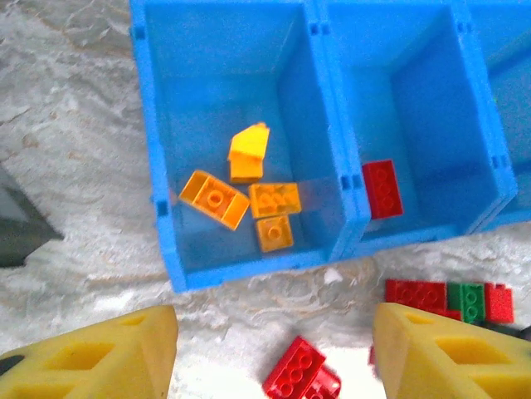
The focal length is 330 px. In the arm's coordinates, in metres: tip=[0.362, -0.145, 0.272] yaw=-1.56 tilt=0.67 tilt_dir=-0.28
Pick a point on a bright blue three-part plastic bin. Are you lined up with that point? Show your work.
Bright blue three-part plastic bin: at (158, 166)
Spot straight below the gripper: (223, 283)
Error right in the image: about -0.053 m
Error up in the image: about 0.087 m
Image right, in the arm's axes = (cos(yaw), sin(yaw)) = (cos(-1.56), sin(-1.56)) = (0.011, -1.000)
Image up, in the arm's axes = (-sin(yaw), cos(yaw)) = (1.000, 0.011)
Move = error right * image right + error up * image up = -0.053 * (0.011, -1.000) + 0.087 * (1.000, 0.011) = (0.086, 0.054) m
New position = tip + move = (0.362, -0.145) + (0.086, 0.054) = (0.448, -0.091) m
Length of the move = sqrt(0.086^2 + 0.054^2) = 0.102 m
Lined up (within 0.02 m)? 0.102 >= 0.02, so no
